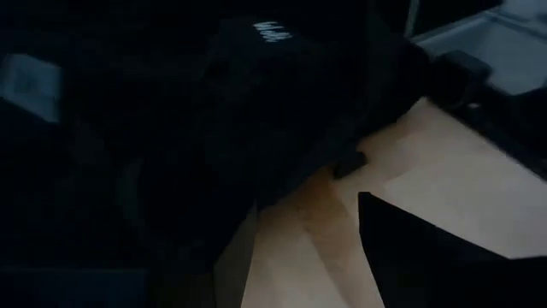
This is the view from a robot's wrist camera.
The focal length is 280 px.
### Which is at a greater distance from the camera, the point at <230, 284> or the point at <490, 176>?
point at <490, 176>

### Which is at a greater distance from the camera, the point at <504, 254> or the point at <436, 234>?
point at <504, 254>

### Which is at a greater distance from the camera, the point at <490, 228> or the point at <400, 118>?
point at <400, 118>

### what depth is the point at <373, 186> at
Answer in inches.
10.4

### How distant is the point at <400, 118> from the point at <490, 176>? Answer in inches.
4.1

